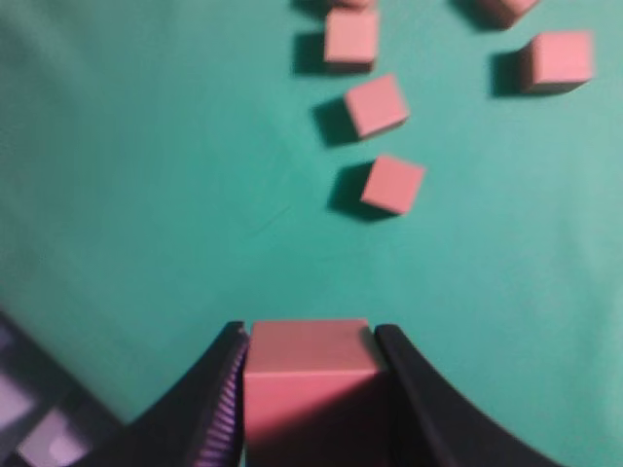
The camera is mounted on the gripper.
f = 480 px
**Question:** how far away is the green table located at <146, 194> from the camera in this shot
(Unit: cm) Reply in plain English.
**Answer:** The estimated depth of the green table located at <146, 194> from the camera is 34.0 centimetres.

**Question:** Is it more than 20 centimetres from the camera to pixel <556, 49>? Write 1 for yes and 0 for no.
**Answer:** 1

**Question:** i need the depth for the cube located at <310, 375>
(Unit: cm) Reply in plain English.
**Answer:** The cube located at <310, 375> lies at roughly 9.6 centimetres from the camera.

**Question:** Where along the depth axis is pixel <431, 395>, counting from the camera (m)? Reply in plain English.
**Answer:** From the lens, pixel <431, 395> is about 0.084 metres away.

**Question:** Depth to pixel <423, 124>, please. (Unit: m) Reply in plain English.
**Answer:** Measured from the camera, pixel <423, 124> is 0.324 metres away.

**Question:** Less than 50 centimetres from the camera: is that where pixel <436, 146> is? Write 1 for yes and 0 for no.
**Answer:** 1

